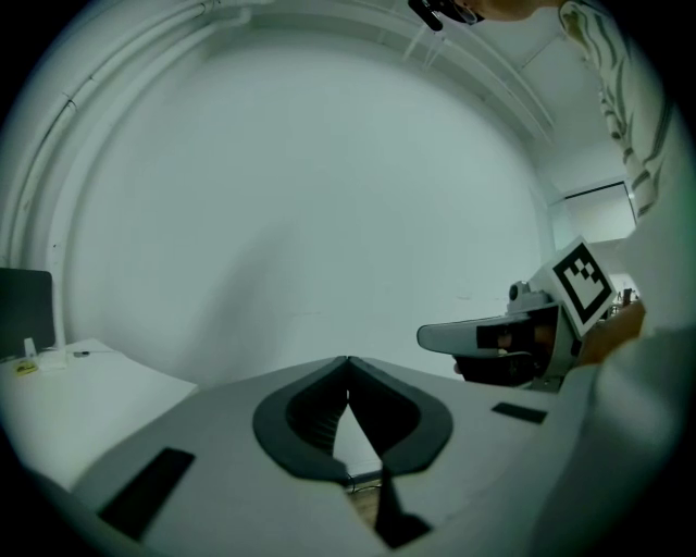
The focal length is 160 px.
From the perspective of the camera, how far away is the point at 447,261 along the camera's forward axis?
0.652 m

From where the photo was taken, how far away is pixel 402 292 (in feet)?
1.947

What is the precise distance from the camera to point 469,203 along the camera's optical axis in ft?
2.328

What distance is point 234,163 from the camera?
45.0 centimetres

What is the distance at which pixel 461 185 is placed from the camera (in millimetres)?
702

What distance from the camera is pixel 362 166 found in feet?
1.879

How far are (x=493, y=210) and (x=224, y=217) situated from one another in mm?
1352

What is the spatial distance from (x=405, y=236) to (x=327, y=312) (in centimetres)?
40.2

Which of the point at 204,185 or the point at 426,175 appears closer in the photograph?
the point at 204,185

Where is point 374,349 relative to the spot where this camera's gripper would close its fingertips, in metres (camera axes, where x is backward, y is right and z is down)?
(-0.450, 0.088, 0.201)

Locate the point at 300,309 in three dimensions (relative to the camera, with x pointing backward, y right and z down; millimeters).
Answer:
(-500, -148, 95)

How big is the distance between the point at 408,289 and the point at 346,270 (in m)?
0.250

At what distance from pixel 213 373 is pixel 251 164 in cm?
73.5

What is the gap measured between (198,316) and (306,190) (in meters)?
0.546

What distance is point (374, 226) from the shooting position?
573 millimetres

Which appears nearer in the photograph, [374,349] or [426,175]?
[374,349]

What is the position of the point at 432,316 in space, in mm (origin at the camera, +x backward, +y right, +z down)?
(-626, 347, 152)

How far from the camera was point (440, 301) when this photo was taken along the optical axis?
0.639 m

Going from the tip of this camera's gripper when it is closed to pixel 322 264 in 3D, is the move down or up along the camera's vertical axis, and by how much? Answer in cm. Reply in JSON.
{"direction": "up", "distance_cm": 9.9}

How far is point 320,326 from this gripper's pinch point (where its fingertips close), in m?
0.428

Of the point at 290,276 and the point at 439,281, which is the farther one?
the point at 439,281

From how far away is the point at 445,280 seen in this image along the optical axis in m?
0.647

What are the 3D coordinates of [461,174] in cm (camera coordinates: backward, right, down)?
(-70.9, 62.6, -57.7)

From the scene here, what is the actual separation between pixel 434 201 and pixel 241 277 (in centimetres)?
81.3

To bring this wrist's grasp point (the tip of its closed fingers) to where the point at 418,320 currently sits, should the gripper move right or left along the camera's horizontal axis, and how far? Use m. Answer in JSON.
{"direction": "right", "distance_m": 0.268}

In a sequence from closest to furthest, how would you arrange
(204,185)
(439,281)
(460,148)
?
(204,185)
(439,281)
(460,148)

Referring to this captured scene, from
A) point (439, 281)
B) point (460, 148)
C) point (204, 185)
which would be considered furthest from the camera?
point (460, 148)
